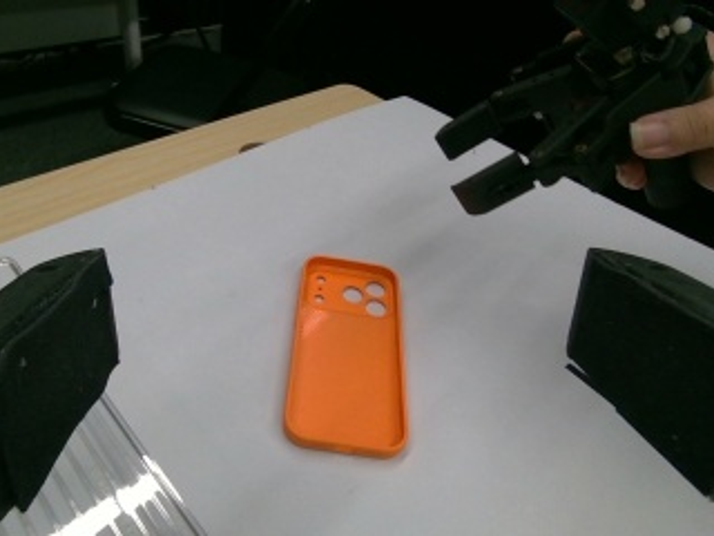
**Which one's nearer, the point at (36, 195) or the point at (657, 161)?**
The point at (657, 161).

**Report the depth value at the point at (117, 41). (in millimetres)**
2043 millimeters.

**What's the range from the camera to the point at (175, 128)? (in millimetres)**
927 millimeters.

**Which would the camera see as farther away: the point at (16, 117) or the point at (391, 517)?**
The point at (16, 117).

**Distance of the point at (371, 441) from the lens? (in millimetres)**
292 millimeters.

